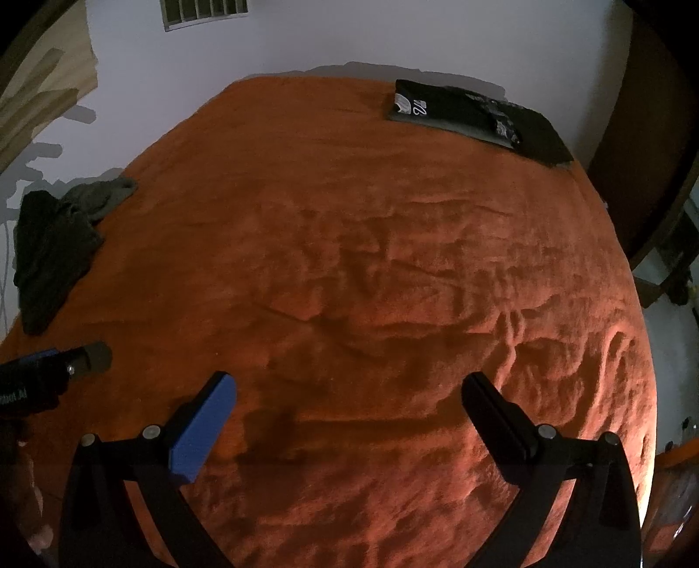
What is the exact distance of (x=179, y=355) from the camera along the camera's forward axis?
0.275 metres

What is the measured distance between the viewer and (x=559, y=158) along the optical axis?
48.9 centimetres

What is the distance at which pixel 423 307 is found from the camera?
1.012 ft

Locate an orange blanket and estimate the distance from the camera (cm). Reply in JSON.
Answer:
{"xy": [349, 261], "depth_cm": 34.6}

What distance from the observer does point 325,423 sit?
9.52 inches

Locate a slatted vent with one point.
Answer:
(205,11)

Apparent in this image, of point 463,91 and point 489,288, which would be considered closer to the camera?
point 489,288

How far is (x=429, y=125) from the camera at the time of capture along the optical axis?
0.572m

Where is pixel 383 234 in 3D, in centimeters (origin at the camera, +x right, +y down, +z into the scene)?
(5.1, -8.4, 37.1)

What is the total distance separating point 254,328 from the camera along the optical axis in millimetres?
296

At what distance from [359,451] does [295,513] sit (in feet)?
0.305

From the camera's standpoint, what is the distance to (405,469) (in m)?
0.214

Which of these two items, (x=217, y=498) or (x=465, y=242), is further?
(x=465, y=242)

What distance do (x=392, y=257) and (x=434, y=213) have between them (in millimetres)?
120

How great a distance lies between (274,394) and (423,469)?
0.554ft

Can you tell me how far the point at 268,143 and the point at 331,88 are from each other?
46.4 centimetres

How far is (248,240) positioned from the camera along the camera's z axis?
1.217 ft

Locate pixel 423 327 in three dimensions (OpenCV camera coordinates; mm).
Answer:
(86, 36, 295)

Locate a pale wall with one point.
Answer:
(349,39)

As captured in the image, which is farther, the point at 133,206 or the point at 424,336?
the point at 133,206
